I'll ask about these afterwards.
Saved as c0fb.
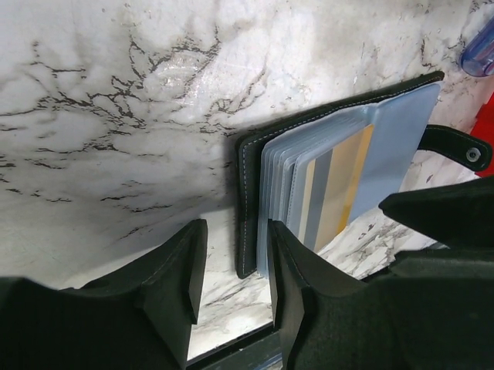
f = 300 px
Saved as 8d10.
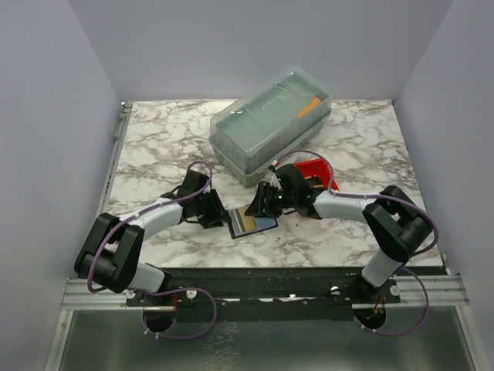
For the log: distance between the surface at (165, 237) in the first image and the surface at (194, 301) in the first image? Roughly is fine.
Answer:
0.04 m.
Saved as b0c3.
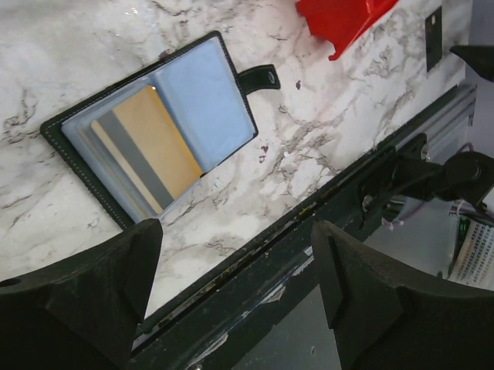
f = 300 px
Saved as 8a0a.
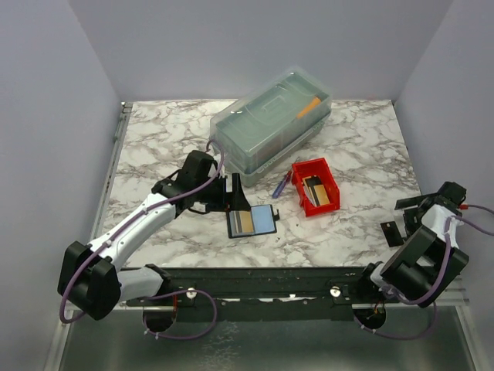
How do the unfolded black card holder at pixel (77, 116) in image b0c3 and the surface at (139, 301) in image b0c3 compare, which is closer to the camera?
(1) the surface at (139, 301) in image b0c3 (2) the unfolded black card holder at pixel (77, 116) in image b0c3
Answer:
1
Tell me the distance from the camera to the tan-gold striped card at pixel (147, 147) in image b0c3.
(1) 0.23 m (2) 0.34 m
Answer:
1
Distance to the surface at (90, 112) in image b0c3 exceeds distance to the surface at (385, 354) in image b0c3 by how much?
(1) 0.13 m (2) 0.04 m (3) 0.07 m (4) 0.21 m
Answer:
1
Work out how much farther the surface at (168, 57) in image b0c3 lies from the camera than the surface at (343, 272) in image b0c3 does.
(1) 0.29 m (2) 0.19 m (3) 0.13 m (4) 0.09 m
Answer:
3
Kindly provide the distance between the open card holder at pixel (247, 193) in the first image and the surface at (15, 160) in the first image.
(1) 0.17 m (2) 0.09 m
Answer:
2
